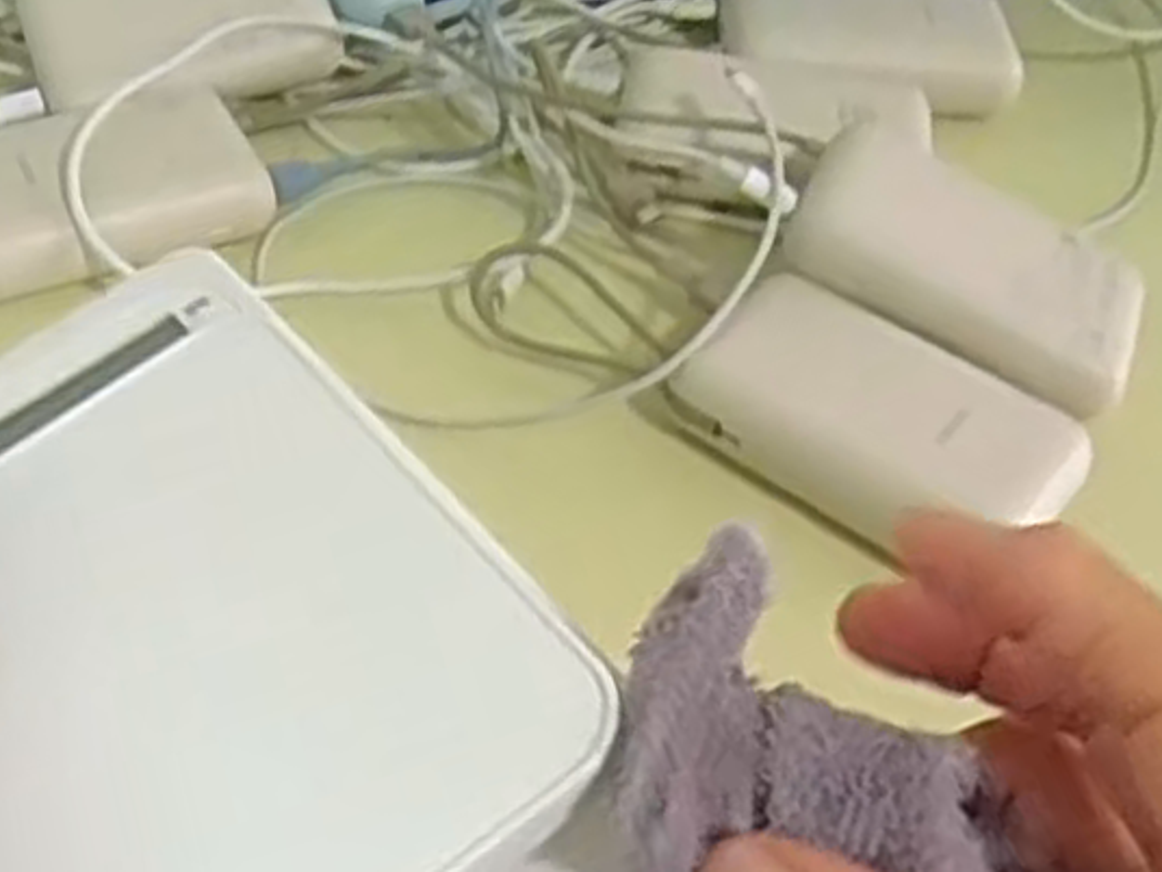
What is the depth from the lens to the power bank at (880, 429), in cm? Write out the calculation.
Edges: (708, 342), (1050, 522)
Real size across the view ≈ 10.7 cm
Size in pixels = sqrt((1050 - 708)^2 + (522 - 342)^2) = 386 px
Focal length ≈ 1530 px
Distance from the camera = focal length * real size / size in pixels = 1530 * 10.7 / 386 = 42.4 cm
